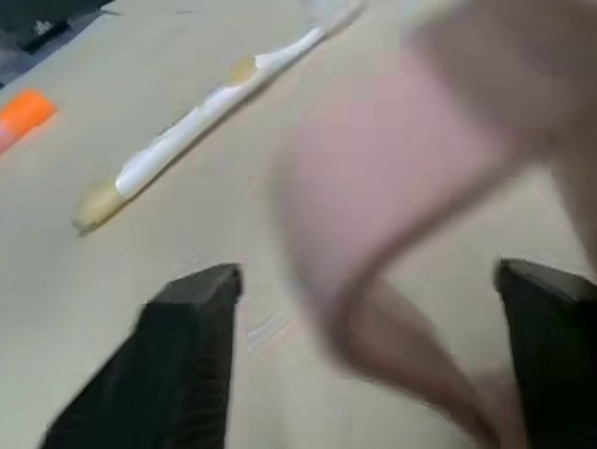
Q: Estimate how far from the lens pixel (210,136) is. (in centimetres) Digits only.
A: 29.4
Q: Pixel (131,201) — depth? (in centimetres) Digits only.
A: 28.4
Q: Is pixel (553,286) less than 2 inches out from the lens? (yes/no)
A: no
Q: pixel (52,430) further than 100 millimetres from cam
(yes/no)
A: no
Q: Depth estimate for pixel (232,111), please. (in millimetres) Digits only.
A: 302
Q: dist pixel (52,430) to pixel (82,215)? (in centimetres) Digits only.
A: 21.9
